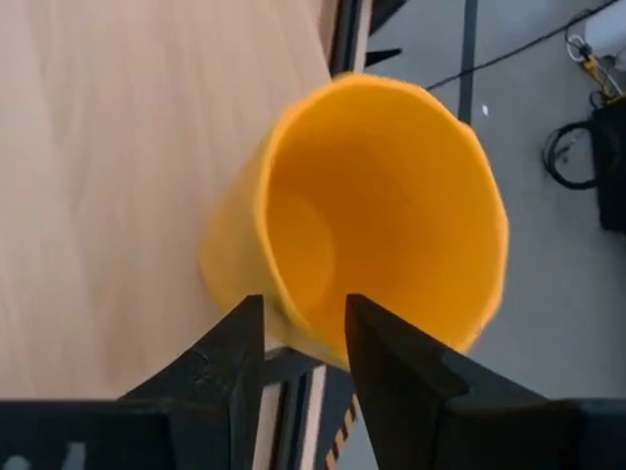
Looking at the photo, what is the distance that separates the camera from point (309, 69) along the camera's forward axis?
24.3 centimetres

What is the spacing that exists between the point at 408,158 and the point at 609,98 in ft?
8.570

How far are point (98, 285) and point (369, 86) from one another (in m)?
0.135

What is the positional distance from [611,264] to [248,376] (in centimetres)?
235.7

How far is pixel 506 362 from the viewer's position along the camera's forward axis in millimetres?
1590

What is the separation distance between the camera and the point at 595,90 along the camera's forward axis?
222.0cm

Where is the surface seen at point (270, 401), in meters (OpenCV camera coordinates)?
(-0.036, 0.141, 0.353)

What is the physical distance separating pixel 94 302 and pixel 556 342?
75.78 inches

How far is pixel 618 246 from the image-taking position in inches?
81.21

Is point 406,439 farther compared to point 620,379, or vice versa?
point 620,379

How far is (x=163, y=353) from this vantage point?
0.597 ft

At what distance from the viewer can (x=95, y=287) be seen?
0.566ft

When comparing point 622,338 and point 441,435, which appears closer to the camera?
point 441,435

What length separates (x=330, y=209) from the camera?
0.637ft

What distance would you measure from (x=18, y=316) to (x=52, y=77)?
105 millimetres

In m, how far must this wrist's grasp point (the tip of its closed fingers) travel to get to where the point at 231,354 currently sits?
0.042

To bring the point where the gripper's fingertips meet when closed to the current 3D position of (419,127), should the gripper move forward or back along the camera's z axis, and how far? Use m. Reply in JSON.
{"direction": "forward", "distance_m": 0.039}

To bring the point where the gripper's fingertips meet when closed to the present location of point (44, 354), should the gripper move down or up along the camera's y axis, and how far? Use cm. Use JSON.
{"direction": "down", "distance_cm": 2.9}

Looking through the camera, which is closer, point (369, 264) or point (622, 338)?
point (369, 264)

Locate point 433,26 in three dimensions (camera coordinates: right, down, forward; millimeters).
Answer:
(473, -824, 1726)

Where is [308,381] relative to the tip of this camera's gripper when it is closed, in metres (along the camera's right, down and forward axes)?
(-0.004, 0.107, 0.254)

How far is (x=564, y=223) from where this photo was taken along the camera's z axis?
1.899 metres

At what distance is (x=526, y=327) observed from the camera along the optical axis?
1673 millimetres

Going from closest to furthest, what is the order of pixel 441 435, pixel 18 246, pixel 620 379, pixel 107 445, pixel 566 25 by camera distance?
pixel 107 445 < pixel 441 435 < pixel 18 246 < pixel 620 379 < pixel 566 25

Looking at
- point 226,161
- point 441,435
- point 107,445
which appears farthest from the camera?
point 226,161

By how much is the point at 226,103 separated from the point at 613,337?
87.73 inches

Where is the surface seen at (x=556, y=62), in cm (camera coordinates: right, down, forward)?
(113.8, -81.4, 210.3)
